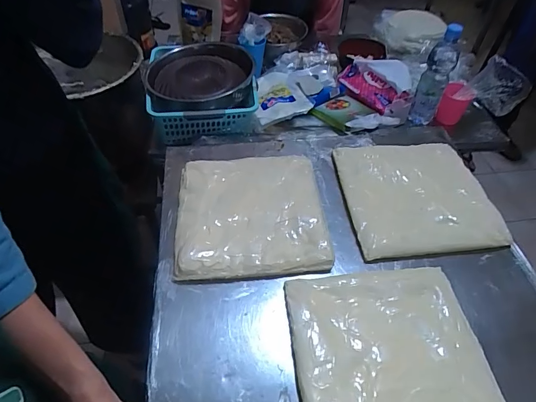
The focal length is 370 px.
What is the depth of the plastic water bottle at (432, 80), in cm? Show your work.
Endpoints: (458, 23), (414, 125)
Real size ≈ 25.7 cm
Apparent size = √((458 - 414)² + (125 - 23)²) = 111 px
Depth = focal length × real size / apparent size = 370 × 25.7 / 111 = 85.7 cm
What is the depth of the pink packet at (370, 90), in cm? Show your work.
Endpoints: (342, 71), (408, 113)
Real size ≈ 19.2 cm
Apparent size = √((408 - 342)² + (113 - 71)²) = 78 px
Depth = focal length × real size / apparent size = 370 × 19.2 / 78 = 91.1 cm
